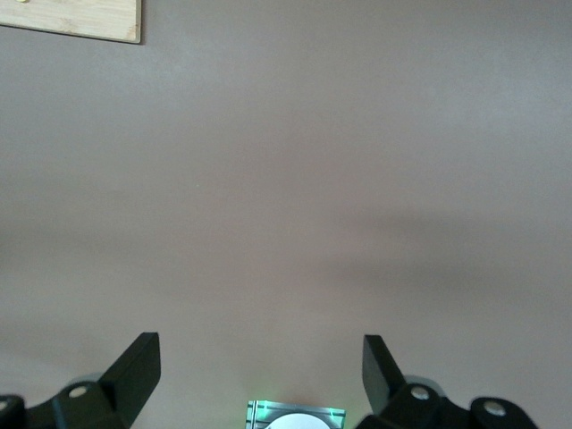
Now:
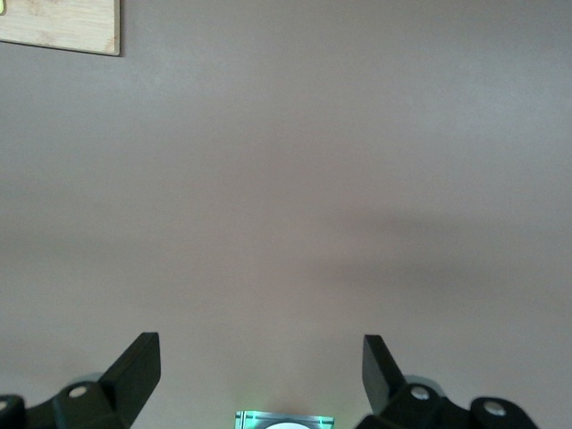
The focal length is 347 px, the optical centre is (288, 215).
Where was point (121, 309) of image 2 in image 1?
[138, 297]
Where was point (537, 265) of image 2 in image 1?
[558, 263]
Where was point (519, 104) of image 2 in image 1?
[545, 96]
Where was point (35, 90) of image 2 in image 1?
[57, 78]
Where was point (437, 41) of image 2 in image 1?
[462, 31]
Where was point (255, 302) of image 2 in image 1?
[269, 293]
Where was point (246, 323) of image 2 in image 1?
[260, 313]
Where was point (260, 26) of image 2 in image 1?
[281, 14]
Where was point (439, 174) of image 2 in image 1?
[459, 168]
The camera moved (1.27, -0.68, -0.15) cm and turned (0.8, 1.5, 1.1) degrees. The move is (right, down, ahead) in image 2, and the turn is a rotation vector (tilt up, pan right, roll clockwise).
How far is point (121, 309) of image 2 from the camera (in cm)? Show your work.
Same point in image 1: (138, 297)
Lens distortion: small
Corrected for the turn = (138, 297) rotated by (-0.8, -1.5, -1.1) degrees = (128, 306)
Parallax in x = 128 − 121 = 7 px, too small to triangulate
Depth by eye ≈ 61.4 cm
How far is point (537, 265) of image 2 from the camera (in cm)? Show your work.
Same point in image 1: (558, 263)
Lens distortion: small
Corrected for the turn = (558, 263) rotated by (-0.8, -1.5, -1.1) degrees = (545, 262)
Parallax in x = 545 − 537 = 8 px, too small to triangulate
Depth by eye ≈ 60.3 cm
